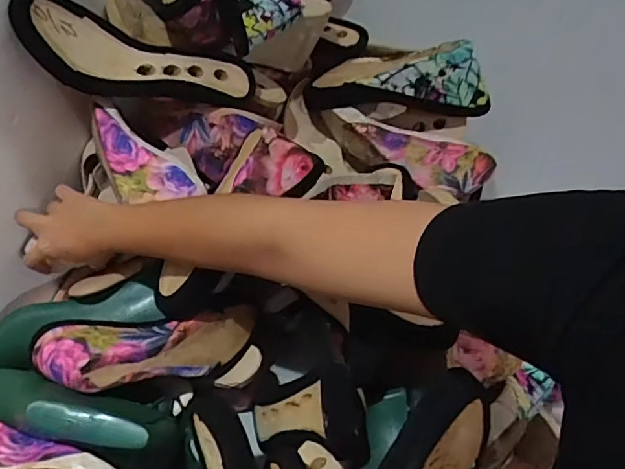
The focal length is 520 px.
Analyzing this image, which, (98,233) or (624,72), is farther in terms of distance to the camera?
(624,72)

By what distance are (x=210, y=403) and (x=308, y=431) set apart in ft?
0.407

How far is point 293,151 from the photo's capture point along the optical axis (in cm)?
57.5

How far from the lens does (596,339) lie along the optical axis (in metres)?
0.299

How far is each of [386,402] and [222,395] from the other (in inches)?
7.95

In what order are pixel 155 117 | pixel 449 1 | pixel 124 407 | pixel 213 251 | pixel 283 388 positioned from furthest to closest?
pixel 449 1
pixel 155 117
pixel 283 388
pixel 124 407
pixel 213 251

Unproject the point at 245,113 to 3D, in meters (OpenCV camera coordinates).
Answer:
(-0.075, -0.135, 0.579)

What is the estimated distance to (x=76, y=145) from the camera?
642 millimetres

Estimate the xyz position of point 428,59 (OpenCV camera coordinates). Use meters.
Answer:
(0.143, -0.215, 0.636)

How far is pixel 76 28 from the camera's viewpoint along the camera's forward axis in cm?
54.8

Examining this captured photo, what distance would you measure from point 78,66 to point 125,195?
14.4cm

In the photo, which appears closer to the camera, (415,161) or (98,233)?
(98,233)

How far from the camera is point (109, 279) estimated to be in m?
0.558

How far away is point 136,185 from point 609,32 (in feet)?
2.228

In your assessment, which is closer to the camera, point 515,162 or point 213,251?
point 213,251

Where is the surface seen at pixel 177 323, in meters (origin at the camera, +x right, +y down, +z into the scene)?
(-0.136, 0.090, 0.524)

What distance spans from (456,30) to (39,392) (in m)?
1.065

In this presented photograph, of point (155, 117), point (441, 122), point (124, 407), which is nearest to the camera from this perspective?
point (124, 407)

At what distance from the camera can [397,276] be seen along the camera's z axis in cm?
33.9

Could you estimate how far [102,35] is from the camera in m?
0.565

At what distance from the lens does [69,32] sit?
542 millimetres

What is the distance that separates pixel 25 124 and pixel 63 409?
31.5cm

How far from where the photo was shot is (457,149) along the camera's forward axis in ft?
2.060
